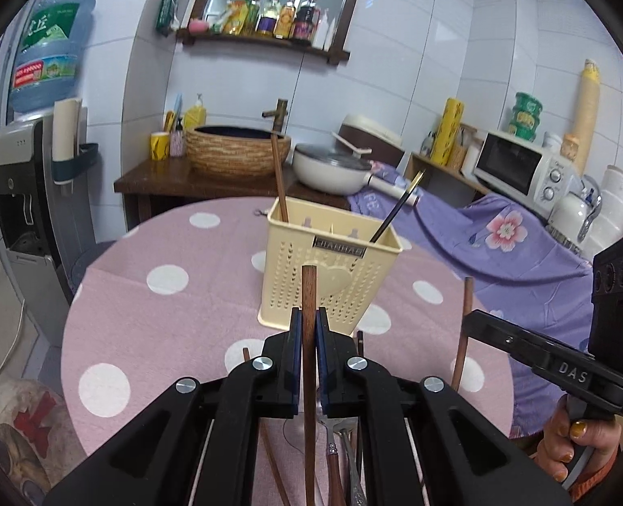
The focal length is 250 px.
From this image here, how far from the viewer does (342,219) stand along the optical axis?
1.005ft

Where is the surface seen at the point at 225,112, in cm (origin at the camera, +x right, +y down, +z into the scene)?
(-38.6, -63.4, 95.0)

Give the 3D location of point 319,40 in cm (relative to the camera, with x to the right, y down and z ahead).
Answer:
(3.9, -89.9, 77.0)

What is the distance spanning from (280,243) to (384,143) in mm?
885

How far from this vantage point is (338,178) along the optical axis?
2.544ft

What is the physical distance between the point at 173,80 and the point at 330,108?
0.759 metres

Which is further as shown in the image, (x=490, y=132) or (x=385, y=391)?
(x=490, y=132)

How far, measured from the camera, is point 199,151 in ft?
2.219

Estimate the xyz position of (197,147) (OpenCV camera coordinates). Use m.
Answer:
(-0.355, -0.330, 0.671)

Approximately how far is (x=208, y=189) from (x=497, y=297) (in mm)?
937

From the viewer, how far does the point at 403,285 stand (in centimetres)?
47.5

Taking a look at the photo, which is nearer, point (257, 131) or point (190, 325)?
point (190, 325)

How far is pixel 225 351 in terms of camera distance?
0.892ft

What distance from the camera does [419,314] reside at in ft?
1.338

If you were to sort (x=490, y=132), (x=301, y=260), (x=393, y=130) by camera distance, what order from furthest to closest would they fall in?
1. (x=393, y=130)
2. (x=490, y=132)
3. (x=301, y=260)

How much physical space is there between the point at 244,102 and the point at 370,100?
60.6cm

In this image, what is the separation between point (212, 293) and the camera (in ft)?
1.133

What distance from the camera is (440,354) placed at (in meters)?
0.335

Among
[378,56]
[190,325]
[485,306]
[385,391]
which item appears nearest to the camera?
[385,391]

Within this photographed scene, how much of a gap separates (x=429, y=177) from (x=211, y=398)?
5.011 ft

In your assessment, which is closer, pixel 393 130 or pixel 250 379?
pixel 250 379

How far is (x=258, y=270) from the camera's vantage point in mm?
419

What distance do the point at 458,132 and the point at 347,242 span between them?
1.218 m
